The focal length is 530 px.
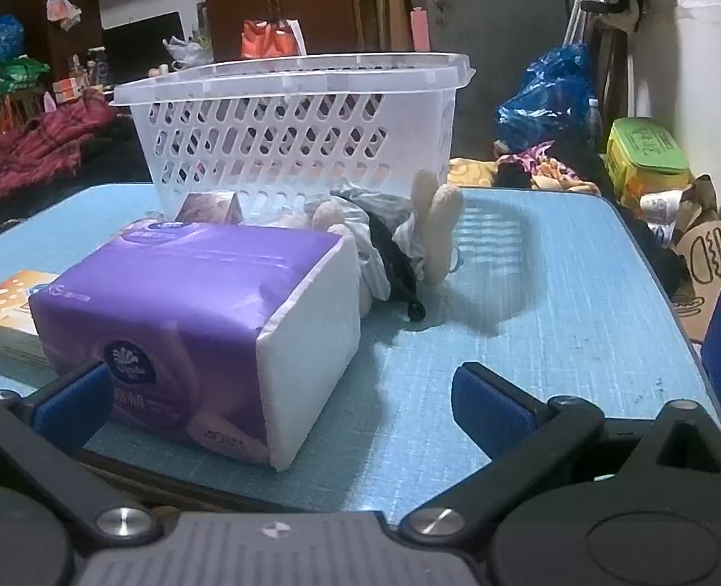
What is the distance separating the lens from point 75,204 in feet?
1.813

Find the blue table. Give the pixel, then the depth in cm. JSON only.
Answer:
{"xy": [562, 306], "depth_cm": 31.3}

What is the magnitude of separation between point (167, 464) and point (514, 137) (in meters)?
1.529

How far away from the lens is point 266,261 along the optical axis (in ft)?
0.686

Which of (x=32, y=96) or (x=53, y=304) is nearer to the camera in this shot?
(x=53, y=304)

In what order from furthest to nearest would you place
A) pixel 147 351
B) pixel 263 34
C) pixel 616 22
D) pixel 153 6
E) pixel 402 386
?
pixel 153 6
pixel 263 34
pixel 616 22
pixel 402 386
pixel 147 351

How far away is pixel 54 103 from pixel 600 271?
321.9 centimetres

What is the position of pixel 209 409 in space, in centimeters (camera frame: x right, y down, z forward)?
(-5.4, 4.4, 18.8)

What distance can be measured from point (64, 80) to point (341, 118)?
10.301 ft

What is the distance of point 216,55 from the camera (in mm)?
2431

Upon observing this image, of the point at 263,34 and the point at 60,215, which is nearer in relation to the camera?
the point at 60,215

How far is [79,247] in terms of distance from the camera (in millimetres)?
432

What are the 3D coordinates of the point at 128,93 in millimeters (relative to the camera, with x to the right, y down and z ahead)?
(-199, -171, 408)

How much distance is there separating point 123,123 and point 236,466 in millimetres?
1547

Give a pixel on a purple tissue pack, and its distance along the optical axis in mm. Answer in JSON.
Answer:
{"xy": [205, 320], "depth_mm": 175}

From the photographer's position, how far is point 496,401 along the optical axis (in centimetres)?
10.8

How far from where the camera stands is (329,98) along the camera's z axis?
0.322 meters

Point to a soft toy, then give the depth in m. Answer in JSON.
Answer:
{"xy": [405, 234], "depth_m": 0.297}

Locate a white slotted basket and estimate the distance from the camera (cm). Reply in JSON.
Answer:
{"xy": [291, 127], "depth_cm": 33.8}

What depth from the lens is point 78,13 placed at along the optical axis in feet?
8.614

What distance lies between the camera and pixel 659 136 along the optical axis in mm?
1108
